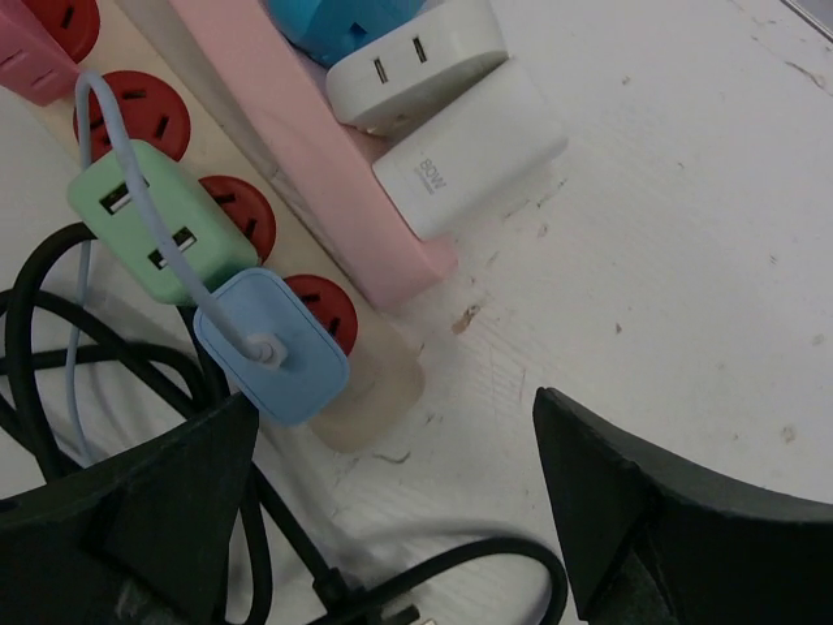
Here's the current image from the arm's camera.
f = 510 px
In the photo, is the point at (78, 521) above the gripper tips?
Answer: No.
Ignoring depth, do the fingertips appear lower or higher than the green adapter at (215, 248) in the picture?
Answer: The fingertips are lower in the picture.
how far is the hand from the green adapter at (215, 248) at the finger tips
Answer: 66 millimetres away.
